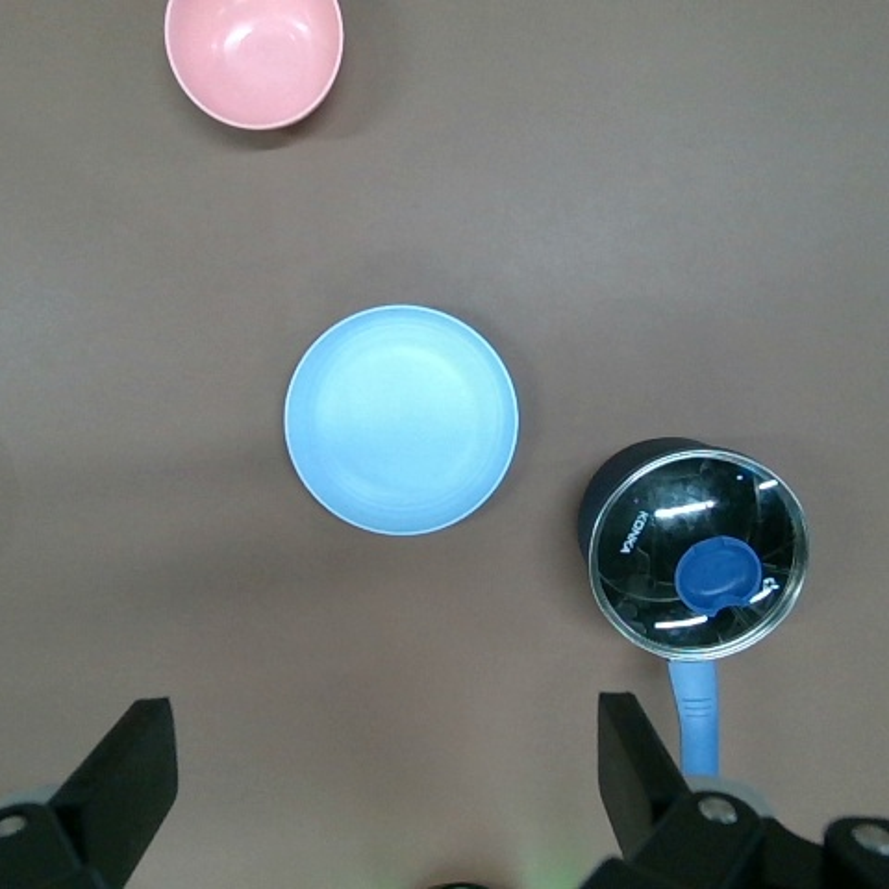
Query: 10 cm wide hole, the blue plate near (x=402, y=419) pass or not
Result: no
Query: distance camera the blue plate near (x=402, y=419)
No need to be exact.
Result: 64 cm
